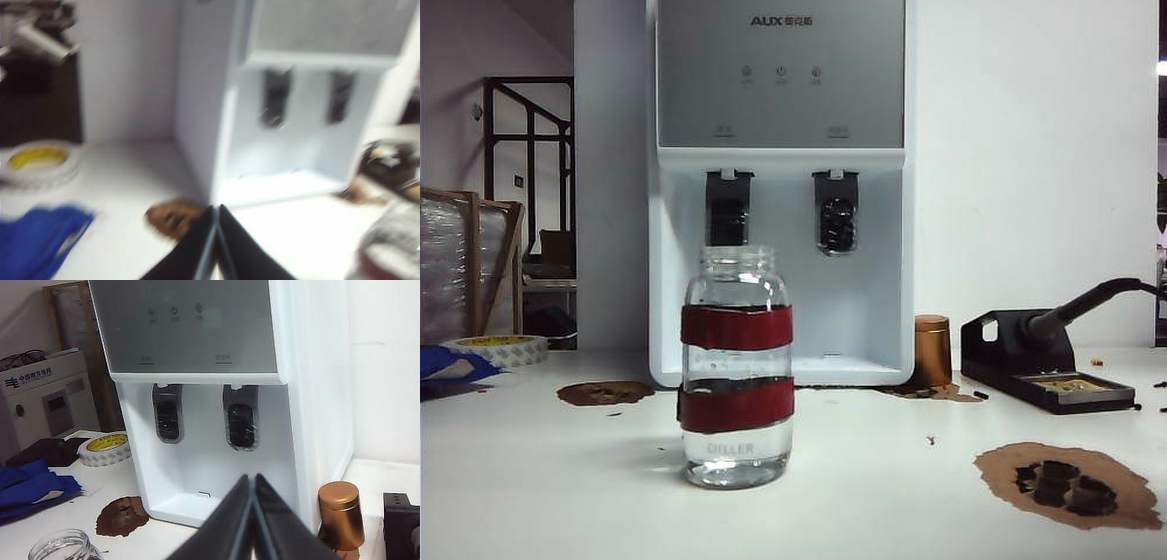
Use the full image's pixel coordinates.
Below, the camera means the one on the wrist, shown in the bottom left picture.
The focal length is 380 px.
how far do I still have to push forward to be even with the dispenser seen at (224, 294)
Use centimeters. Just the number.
29.4

